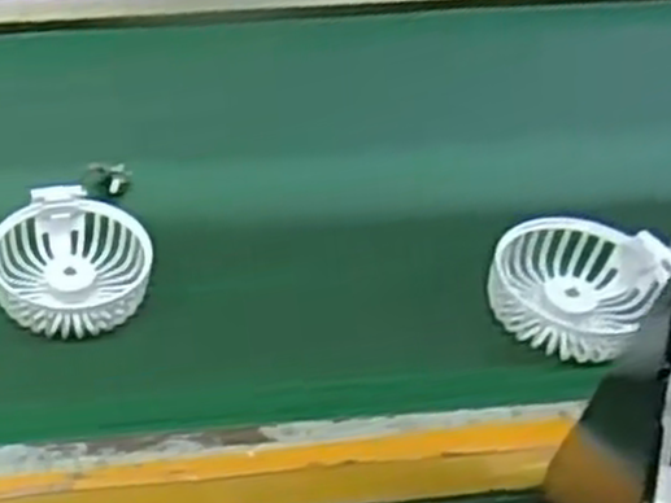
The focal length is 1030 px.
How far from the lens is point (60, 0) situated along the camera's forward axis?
81.9 centimetres

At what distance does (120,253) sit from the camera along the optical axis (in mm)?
565

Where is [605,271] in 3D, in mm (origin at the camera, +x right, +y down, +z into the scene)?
(139, 13, 618)

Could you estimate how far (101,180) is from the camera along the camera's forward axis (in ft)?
2.05

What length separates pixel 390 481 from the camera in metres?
0.51

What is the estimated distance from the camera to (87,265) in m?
0.56

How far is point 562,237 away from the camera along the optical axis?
0.63 meters

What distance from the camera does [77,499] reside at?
0.46 metres

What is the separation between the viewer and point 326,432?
51.8 centimetres

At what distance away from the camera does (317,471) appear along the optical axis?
1.631ft

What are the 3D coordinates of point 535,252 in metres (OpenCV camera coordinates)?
(0.104, 0.002, 0.622)
